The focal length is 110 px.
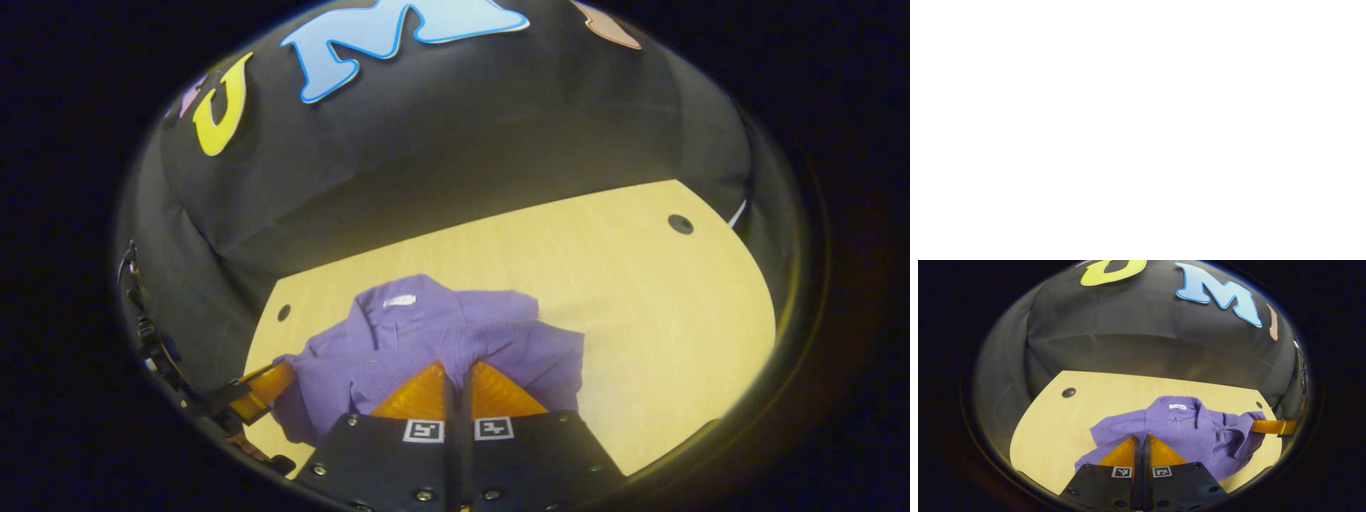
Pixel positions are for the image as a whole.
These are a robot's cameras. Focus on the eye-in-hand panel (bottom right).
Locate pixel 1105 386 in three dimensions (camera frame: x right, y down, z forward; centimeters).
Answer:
(-13.3, -1.1, 39.4)

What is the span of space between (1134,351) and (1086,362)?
23.4 cm

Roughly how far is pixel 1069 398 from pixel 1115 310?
1.284 ft

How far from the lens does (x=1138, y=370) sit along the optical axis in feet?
1.489

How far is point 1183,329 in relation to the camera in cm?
32.0

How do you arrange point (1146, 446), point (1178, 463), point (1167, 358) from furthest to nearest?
point (1167, 358), point (1146, 446), point (1178, 463)

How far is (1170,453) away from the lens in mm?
92

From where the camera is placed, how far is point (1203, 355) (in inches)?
14.48

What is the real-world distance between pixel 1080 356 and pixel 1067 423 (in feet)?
1.128

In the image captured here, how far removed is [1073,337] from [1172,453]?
1.813 ft

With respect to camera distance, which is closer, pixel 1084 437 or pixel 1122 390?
pixel 1084 437

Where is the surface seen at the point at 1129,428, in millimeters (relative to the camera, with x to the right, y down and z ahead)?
(-28, 105, 242)

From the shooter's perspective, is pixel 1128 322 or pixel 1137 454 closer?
pixel 1137 454

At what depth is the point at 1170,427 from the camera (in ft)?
0.832

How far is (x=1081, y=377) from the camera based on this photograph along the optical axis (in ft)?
1.404

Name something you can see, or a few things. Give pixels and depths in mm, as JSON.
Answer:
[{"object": "wooden bench", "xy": [1058, 424], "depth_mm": 232}]

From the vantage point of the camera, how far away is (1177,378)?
0.456m

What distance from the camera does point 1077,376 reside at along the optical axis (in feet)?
1.424
